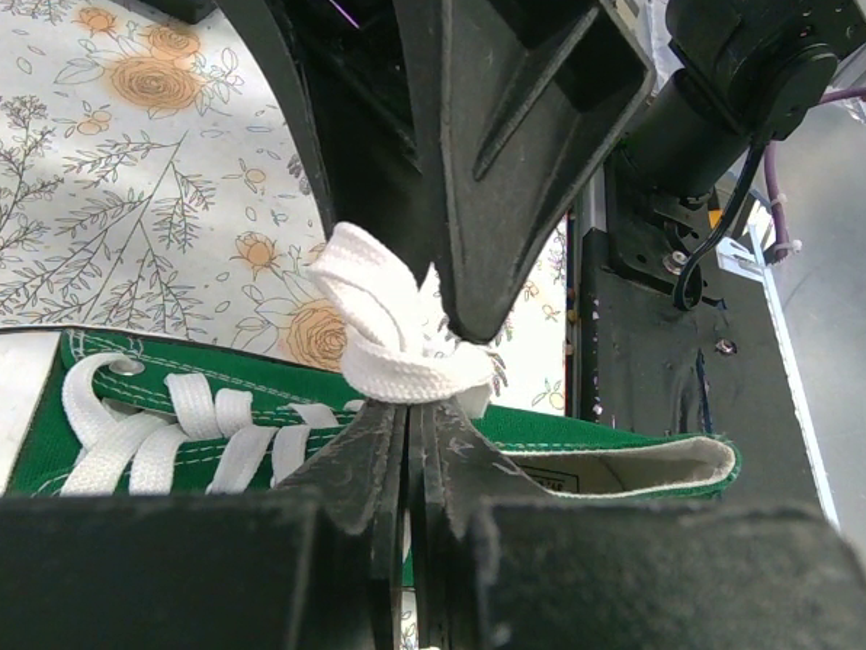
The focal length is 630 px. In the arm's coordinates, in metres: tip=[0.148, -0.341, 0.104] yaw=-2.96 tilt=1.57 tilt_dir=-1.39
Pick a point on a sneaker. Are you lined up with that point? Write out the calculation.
Sneaker: at (5, 412)
Going straight down, the gripper lands at: (417, 389)
Offset right in the image ≈ -0.099 m
Offset up in the image ≈ 0.003 m
Image right, in the arm's axes = (cos(yaw), sin(yaw)) = (cos(-2.96), sin(-2.96)) = (-0.984, -0.181)
Image up, in the arm's axes = (-sin(yaw), cos(yaw)) = (0.181, -0.984)
Move = offset right × image right + offset up × image up = -0.099 × (-0.984, -0.181) + 0.003 × (0.181, -0.984) = (0.098, 0.015) m
Target = tip + move = (0.148, -0.341) + (0.098, 0.015) = (0.246, -0.326) m
Length of the move = √(0.098² + 0.015²) = 0.099 m
Lined up (within 0.02 m)? 0.099 ≥ 0.02, so no
